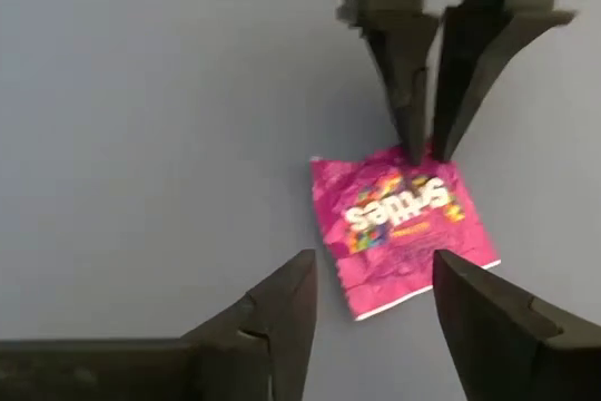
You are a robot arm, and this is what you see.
Question: The magenta packet at (396, 212): still ahead of the fingertips after they advance 1 inch in the direction they face?
Answer: Yes

Question: Does reaching the magenta packet at (396, 212) mean moving the hand left or right? Tell me briefly.
Answer: Should be right.

